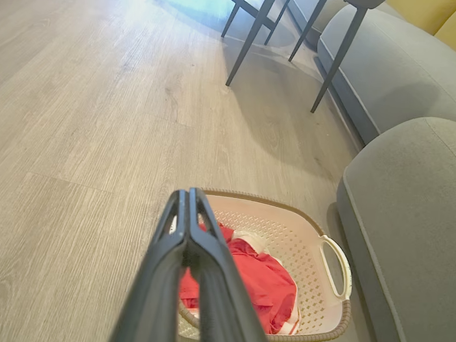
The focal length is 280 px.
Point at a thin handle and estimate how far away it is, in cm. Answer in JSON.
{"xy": [343, 296], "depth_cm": 42.4}
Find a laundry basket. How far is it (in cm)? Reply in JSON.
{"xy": [298, 241], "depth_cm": 54.0}
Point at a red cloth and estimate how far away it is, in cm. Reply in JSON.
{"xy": [268, 281], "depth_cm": 50.1}
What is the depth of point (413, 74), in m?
0.910
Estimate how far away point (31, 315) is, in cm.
41.1
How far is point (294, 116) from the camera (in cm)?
108.8
